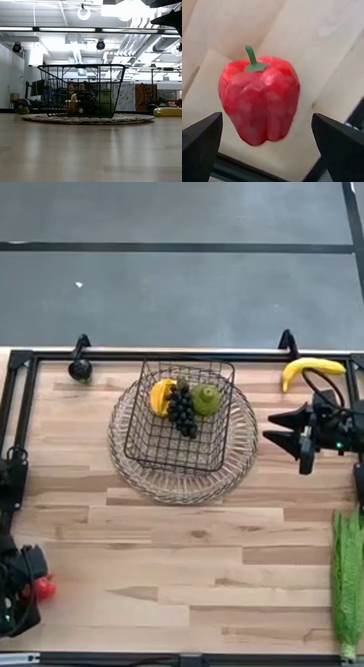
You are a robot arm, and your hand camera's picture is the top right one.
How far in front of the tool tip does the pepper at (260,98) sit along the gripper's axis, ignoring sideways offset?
The pepper at (260,98) is 0.017m ahead.
